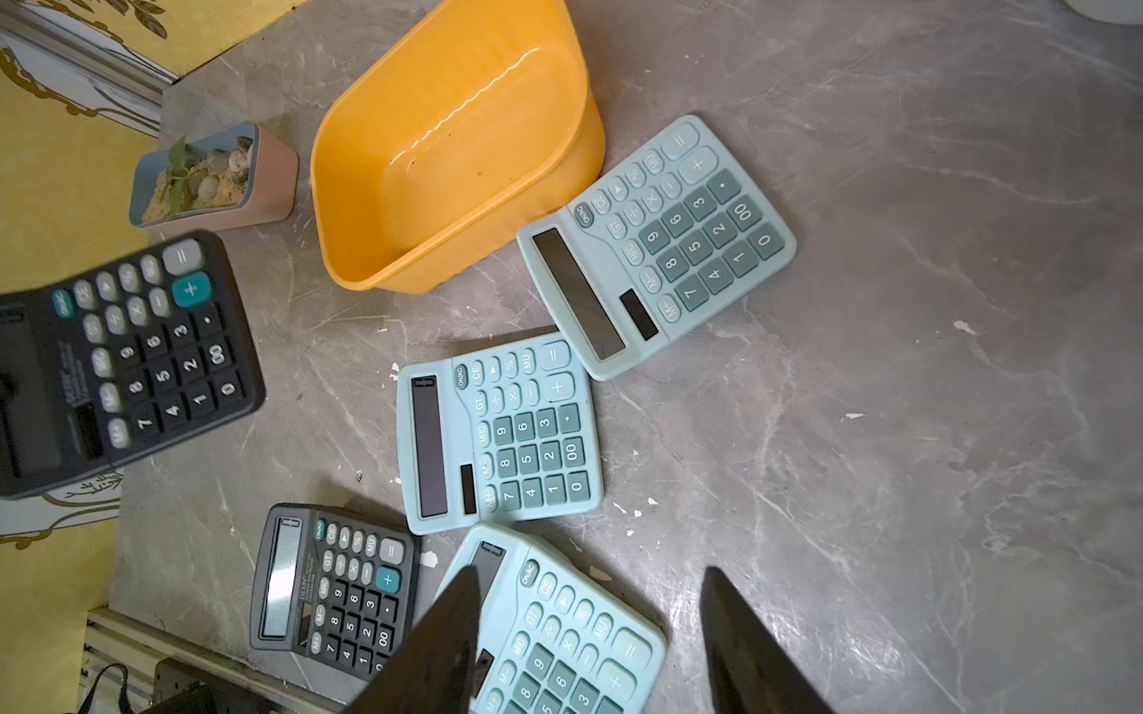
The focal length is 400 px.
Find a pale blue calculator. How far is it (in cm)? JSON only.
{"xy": [497, 450], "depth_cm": 29.9}
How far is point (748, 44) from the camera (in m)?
0.278
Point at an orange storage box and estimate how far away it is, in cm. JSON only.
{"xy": [458, 144], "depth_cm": 36.8}
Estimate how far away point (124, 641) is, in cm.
50.3
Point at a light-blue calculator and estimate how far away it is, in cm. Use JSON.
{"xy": [673, 236], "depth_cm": 26.4}
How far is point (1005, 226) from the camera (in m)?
0.213
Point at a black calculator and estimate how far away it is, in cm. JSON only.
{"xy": [335, 571], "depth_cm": 34.9}
